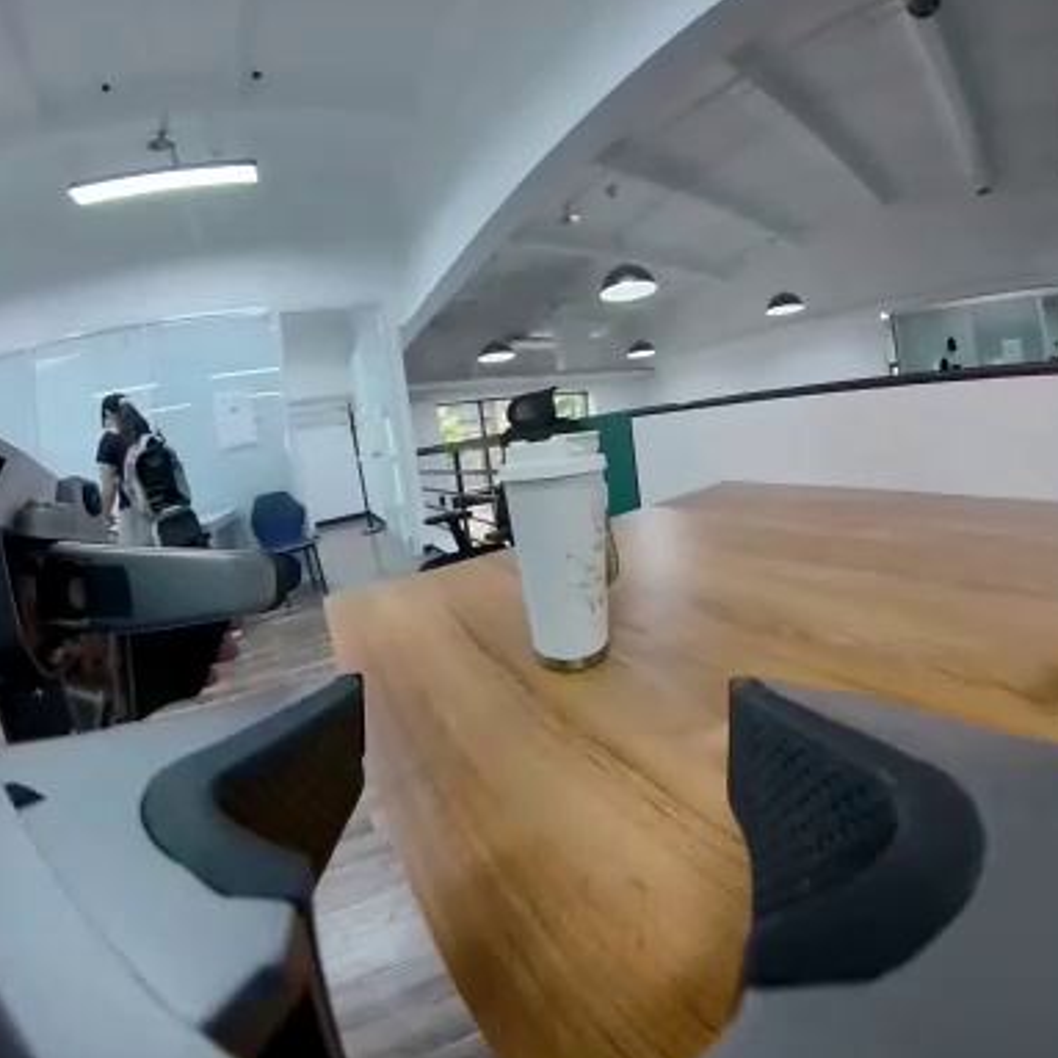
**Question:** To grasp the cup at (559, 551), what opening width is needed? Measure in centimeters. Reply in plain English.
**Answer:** The estimated width of the cup at (559, 551) is 7.9 cm.

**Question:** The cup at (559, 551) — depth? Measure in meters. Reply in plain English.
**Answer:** Seen from the camera, the cup at (559, 551) lies at a depth of 0.332 m.

